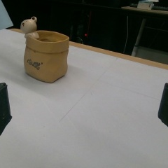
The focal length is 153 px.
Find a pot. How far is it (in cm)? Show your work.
Pixel: (46, 55)
Edge pixels: (25, 49), (68, 49)
Size in pixels = 68 − 25 = 43 px
Physical size ≈ 7.6 cm
Depth = focal length × physical size / size in pixels = 153 × 7.6 / 43 = 27.0 cm
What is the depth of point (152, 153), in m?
0.172
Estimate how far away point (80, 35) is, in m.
1.935
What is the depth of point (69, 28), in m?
1.637
